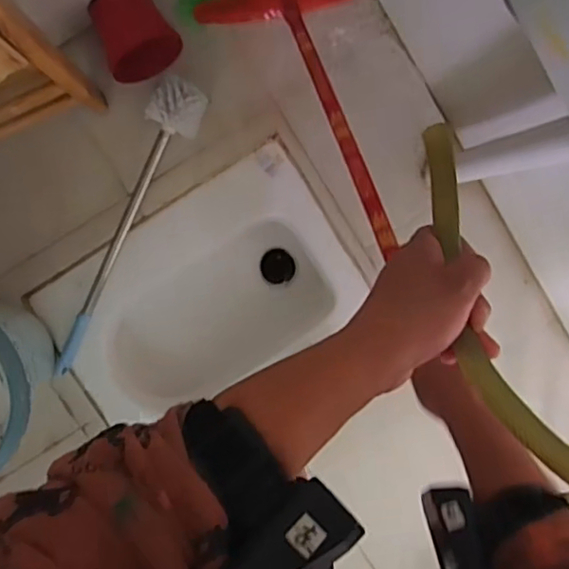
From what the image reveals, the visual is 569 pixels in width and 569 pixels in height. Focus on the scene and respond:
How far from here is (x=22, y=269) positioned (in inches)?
40.71

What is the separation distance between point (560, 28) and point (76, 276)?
2.690ft

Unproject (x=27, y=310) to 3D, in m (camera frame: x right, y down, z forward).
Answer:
(-0.444, 0.045, 1.028)

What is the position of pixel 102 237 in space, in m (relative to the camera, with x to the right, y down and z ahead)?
(-0.309, -0.080, 1.015)

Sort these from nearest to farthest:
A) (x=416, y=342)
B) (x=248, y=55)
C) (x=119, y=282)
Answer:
(x=416, y=342) < (x=248, y=55) < (x=119, y=282)

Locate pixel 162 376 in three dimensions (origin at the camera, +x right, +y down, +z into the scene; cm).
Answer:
(-23.1, 17.6, 113.2)

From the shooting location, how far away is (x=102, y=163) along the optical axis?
1.04 m

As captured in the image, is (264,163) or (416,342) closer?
(416,342)

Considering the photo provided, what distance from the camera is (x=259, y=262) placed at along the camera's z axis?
1.20 m

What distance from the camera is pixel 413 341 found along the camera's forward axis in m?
0.31

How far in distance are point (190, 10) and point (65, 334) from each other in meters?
0.57

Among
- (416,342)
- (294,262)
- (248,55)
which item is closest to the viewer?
(416,342)

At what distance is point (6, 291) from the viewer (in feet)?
3.37

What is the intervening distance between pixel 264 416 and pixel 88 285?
2.569 feet

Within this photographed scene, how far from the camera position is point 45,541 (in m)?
0.24

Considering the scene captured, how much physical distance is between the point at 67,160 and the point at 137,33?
0.32 m

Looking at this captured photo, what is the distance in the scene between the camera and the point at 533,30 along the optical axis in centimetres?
50.7

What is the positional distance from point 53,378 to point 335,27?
2.493 feet

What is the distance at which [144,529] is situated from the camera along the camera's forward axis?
0.26 metres

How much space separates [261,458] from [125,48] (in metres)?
0.79

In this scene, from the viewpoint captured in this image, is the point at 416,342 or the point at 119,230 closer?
the point at 416,342

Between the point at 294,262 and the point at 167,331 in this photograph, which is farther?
the point at 294,262

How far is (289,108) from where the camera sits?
3.271ft
